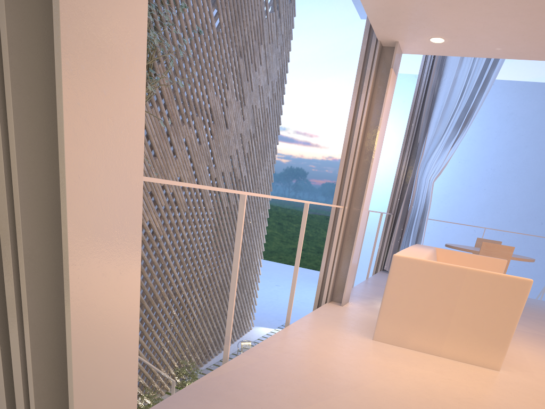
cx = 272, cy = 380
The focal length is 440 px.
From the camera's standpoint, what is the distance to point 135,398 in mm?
792

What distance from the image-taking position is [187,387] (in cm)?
114

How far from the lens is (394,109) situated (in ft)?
29.1

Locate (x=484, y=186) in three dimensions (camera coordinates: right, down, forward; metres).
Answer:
(4.21, -3.86, 8.72)

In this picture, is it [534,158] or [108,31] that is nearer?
[108,31]

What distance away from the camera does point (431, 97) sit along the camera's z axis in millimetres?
3248

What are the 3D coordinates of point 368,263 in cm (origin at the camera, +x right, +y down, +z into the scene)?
(219, -268, 1000)

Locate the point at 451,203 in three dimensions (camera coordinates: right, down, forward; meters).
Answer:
(3.69, -3.65, 9.02)

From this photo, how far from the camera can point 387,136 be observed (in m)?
9.07

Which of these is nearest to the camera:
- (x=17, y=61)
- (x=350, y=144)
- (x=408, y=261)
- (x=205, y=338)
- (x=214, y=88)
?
(x=17, y=61)

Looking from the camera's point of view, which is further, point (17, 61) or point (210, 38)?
point (210, 38)

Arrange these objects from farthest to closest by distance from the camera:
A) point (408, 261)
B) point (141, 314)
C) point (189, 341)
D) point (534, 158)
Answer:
1. point (534, 158)
2. point (189, 341)
3. point (141, 314)
4. point (408, 261)

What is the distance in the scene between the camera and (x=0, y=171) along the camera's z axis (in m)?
0.56

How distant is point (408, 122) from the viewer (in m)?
3.54

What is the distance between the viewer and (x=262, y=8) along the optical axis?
166 inches

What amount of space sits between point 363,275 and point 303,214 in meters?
8.85

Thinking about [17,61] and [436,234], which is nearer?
[17,61]

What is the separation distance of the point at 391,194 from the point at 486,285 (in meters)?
2.50

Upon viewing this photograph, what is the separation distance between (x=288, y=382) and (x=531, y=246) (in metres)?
9.44

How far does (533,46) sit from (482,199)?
8.12 metres

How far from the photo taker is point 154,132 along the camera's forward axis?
3005 mm

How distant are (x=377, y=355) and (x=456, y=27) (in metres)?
1.28

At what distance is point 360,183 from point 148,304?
2095 mm
